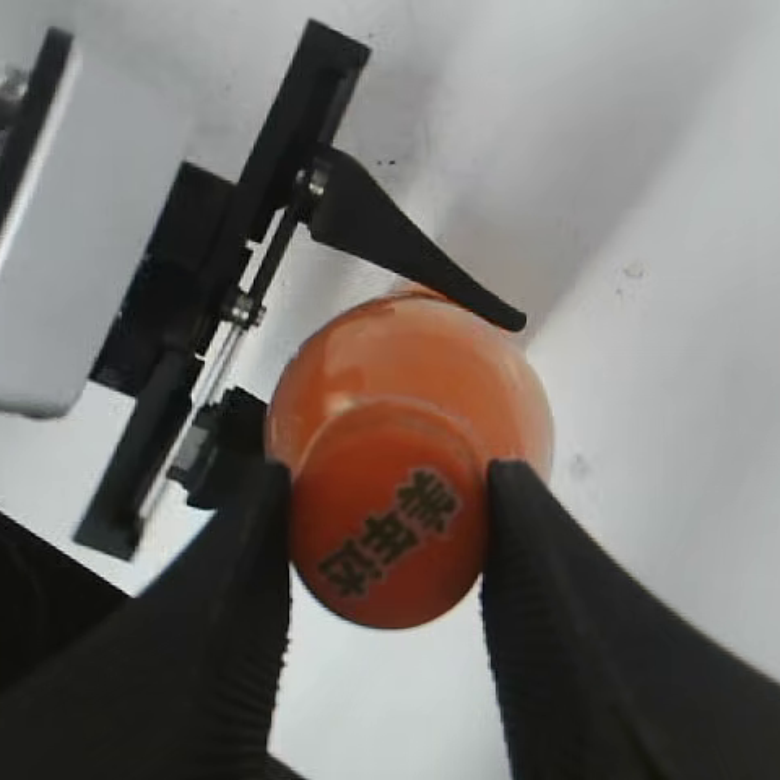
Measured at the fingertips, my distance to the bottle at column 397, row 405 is 1.9 cm.
